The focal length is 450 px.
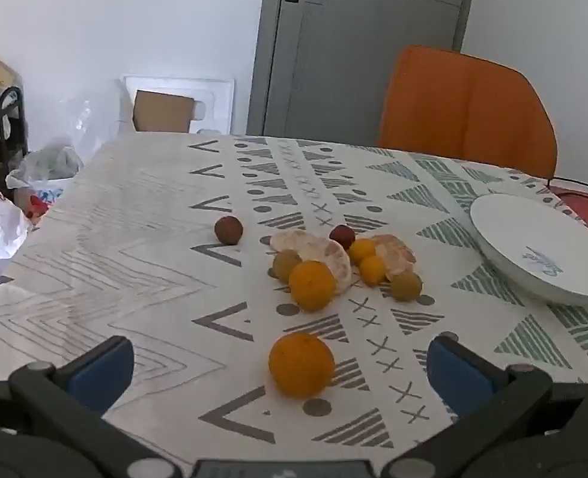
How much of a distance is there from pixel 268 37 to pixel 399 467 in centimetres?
180.8

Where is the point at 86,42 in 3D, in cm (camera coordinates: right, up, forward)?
(-83.7, 79.6, 155.0)

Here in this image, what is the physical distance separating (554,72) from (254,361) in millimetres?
1418

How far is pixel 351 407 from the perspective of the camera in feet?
0.893

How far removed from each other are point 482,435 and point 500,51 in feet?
5.885

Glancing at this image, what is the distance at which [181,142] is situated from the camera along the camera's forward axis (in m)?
0.601

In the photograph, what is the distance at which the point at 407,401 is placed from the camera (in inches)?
11.02

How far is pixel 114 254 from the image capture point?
364mm

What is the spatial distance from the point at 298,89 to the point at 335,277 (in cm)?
156.6

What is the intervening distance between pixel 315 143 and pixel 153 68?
128.9 centimetres

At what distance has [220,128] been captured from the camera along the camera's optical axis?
1.812 m

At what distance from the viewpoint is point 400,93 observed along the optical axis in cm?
85.6

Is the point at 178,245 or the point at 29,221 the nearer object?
the point at 178,245

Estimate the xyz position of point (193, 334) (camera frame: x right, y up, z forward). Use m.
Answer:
(-0.071, -0.067, 0.306)

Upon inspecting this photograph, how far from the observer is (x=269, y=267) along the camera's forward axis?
388mm

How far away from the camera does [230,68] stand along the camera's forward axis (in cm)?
171.3

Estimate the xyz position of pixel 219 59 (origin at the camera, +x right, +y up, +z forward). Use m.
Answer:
(-0.298, 0.725, 1.685)

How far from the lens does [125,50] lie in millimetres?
1599

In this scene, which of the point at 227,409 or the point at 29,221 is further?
the point at 29,221

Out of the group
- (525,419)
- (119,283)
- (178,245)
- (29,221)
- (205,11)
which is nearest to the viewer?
(525,419)

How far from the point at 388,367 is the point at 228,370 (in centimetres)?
11.4

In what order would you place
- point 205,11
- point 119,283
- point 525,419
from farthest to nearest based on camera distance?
point 205,11, point 119,283, point 525,419
